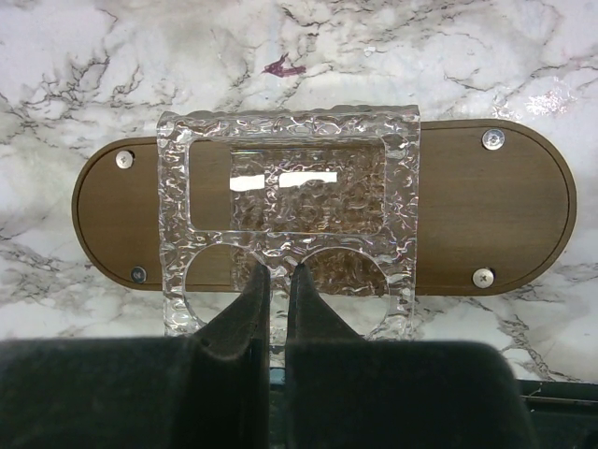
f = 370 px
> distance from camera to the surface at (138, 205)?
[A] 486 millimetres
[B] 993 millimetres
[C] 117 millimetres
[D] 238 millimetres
[D] 238 millimetres
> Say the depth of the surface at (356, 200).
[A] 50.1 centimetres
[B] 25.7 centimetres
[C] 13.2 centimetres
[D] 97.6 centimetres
[C] 13.2 centimetres
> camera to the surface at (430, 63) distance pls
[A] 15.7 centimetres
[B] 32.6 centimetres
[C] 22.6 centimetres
[C] 22.6 centimetres
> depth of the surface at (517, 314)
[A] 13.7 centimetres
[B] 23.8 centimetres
[B] 23.8 centimetres
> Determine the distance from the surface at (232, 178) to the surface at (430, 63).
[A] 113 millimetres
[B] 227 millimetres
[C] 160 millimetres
[C] 160 millimetres
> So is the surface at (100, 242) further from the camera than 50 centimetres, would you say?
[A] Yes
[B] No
[B] No
